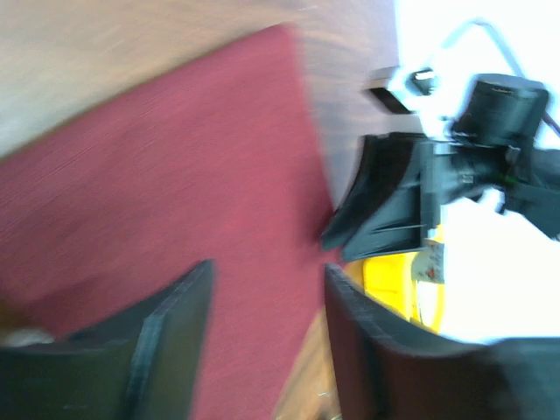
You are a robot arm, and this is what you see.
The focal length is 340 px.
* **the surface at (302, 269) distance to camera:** 31.3 cm.
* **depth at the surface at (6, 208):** 12.4 cm.
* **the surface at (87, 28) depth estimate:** 15.1 cm.
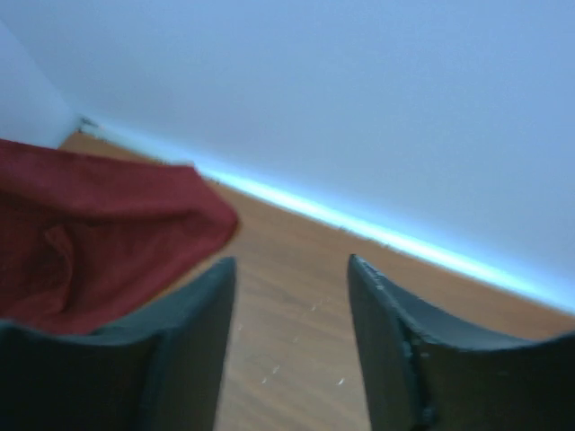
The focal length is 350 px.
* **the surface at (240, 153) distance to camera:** 62.7 cm.
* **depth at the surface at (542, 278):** 51.2 cm.
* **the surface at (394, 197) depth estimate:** 52.1 cm.
